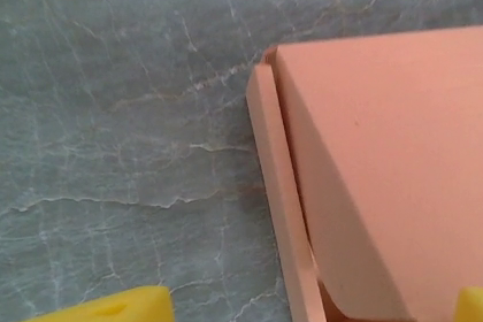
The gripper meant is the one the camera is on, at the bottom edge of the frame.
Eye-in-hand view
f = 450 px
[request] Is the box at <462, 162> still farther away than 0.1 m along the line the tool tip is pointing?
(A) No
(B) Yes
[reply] (A) No
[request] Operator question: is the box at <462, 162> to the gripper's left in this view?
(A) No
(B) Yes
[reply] (A) No
